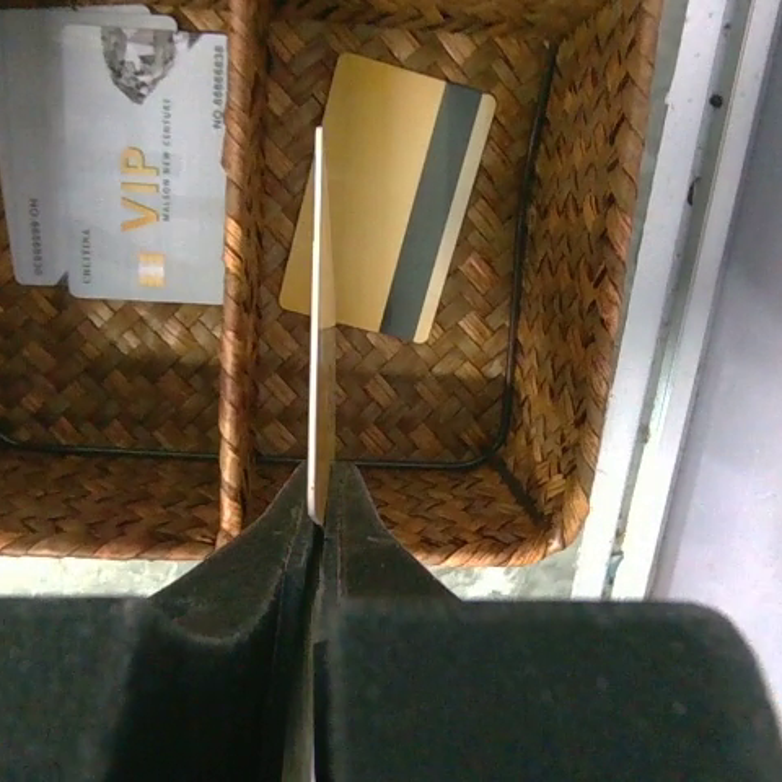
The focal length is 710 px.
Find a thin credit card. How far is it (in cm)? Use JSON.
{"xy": [406, 123], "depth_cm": 23.3}
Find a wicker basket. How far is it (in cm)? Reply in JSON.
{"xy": [65, 427], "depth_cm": 25.1}
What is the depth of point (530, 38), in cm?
22.9
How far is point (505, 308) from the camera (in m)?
0.251
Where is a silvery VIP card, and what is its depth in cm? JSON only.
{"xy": [142, 74], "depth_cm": 22.5}
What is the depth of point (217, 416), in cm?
25.4
